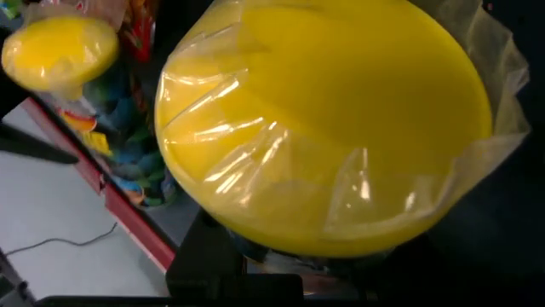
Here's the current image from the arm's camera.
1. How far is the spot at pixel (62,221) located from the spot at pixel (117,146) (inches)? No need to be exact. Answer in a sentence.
The distance of the spot at pixel (62,221) from the spot at pixel (117,146) is about 51 inches.
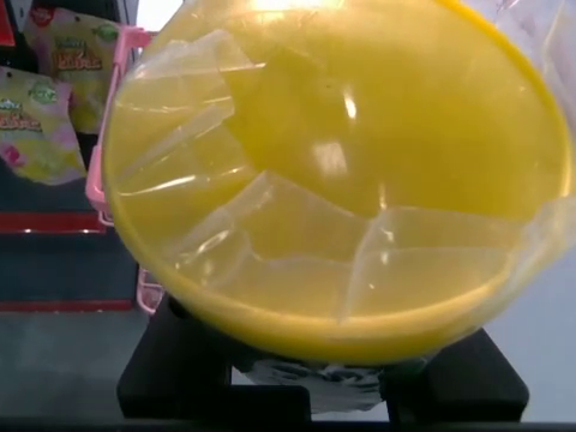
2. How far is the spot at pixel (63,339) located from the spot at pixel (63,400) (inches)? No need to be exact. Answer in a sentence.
The distance of the spot at pixel (63,339) from the spot at pixel (63,400) is about 6 inches.
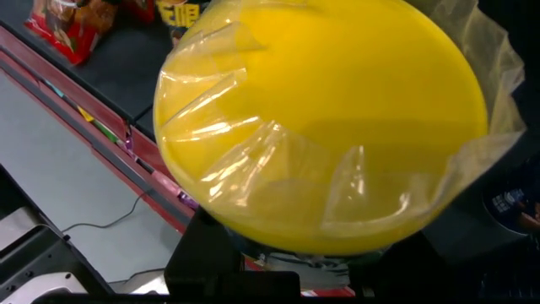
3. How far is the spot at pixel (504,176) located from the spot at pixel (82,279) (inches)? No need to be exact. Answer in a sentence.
The distance of the spot at pixel (504,176) from the spot at pixel (82,279) is about 22 inches.
